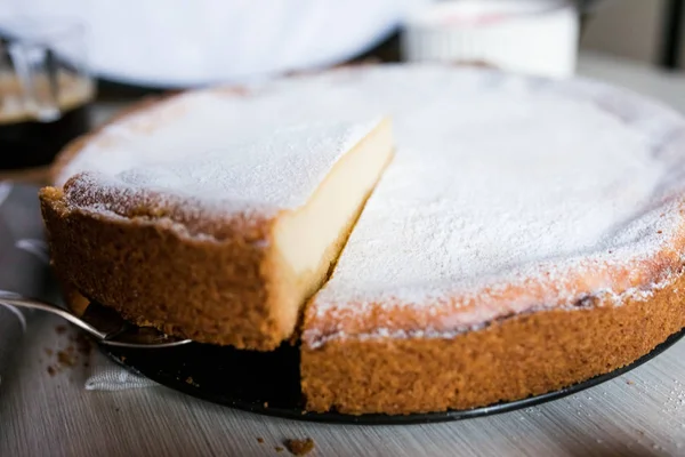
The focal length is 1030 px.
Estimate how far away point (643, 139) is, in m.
0.495
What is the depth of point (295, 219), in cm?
36.2
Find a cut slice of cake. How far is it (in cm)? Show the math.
Pixel: (211, 225)
Edge pixels: (54, 249), (365, 198)
Span in the image = √((365 − 54)² + (249 − 198)²) = 315 px
Actual span ≈ 11.5 cm
Depth = focal length × actual span ÷ span in the image = 1030 × 11.5 ÷ 315 = 37.6 cm
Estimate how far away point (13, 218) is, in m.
0.495
